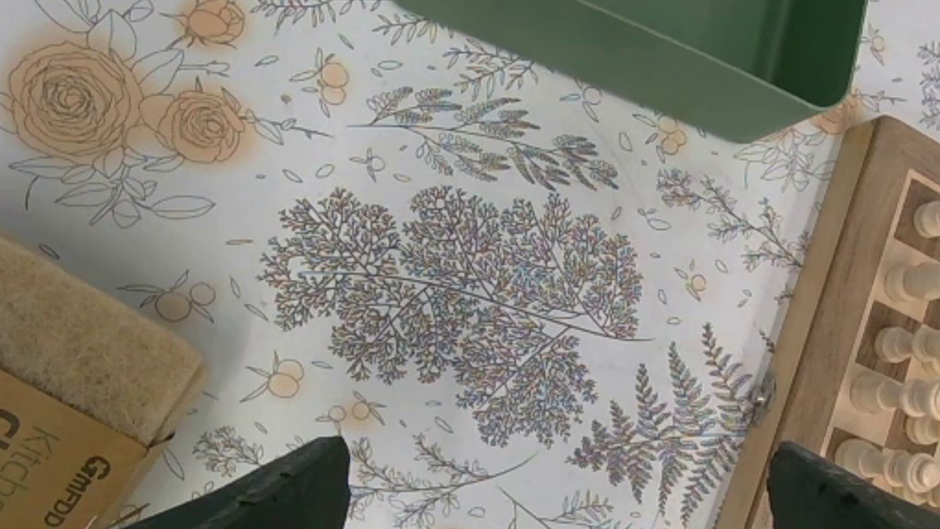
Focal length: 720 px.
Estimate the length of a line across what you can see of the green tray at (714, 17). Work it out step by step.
Actual span ≈ 16.4 cm
Edge pixels: (450, 26), (859, 26)
Apparent span = 859 - 450 = 409 px
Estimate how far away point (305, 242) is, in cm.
27.3
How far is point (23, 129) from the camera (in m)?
0.244
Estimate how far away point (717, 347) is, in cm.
33.0
